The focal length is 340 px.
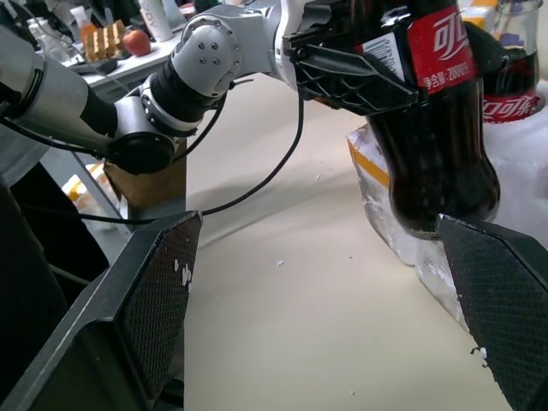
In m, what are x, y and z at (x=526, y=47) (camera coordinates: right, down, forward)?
(0.192, -0.115, 0.249)

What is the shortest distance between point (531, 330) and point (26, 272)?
31.2 centimetres

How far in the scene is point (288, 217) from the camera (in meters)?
0.387

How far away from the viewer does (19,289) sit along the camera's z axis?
0.818ft

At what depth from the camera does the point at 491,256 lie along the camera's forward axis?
0.247 feet

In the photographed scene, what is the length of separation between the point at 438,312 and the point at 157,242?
265 mm

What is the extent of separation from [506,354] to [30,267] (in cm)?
31.0

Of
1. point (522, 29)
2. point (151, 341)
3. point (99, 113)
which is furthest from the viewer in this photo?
point (99, 113)

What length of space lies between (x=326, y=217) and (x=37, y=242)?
27.5cm

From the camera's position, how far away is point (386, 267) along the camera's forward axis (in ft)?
1.020

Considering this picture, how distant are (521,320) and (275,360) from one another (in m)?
0.241

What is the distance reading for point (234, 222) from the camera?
40.3cm

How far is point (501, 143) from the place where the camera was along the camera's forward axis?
24.7cm

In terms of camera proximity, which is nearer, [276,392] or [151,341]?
[151,341]

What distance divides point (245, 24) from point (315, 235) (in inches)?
8.30

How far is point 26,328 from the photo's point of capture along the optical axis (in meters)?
0.247

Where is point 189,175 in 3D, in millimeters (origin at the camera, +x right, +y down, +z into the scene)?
(-117, -40, 502)

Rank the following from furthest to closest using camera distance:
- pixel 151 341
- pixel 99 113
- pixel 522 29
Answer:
pixel 99 113 → pixel 522 29 → pixel 151 341

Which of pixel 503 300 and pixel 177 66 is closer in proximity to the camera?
pixel 503 300

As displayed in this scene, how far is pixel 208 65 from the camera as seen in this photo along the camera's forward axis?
0.966 feet

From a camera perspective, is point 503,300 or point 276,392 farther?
point 276,392

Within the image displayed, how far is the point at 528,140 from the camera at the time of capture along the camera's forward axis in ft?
0.779

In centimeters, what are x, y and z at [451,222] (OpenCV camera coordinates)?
(5.1, 0.6, 9.4)
